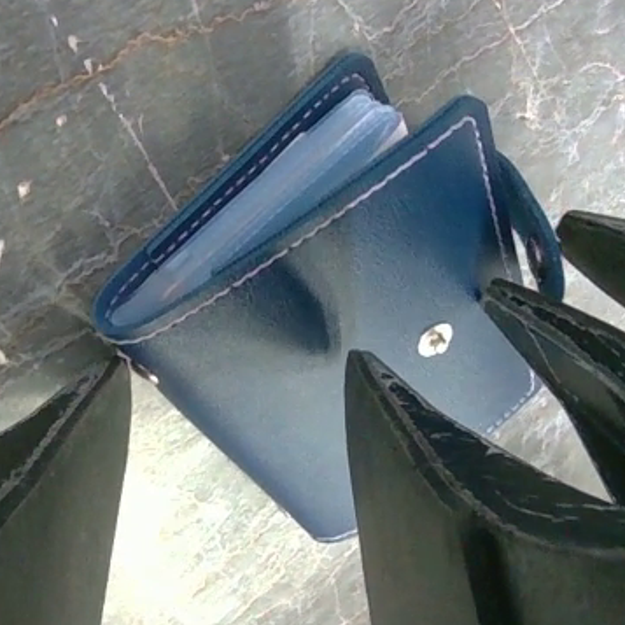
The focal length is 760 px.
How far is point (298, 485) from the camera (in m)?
0.18
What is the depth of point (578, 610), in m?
0.05
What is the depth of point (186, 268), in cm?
13.8
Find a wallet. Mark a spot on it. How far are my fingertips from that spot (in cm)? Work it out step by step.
Where the fingertips would meet: pixel (231, 368), depth ~ 14.9 cm
Wallet: pixel (361, 223), depth ~ 13.9 cm
Ahead = object depth - fingertip depth = 13.9 - 14.9 = -1.0 cm
Right of the fingertips ~ 2.4 cm
Down from the fingertips ~ -2.8 cm
Total distance = sqrt(ahead**2 + right**2 + down**2) = sqrt((-1.0)**2 + 2.4**2 + (-2.8)**2) = 3.8 cm
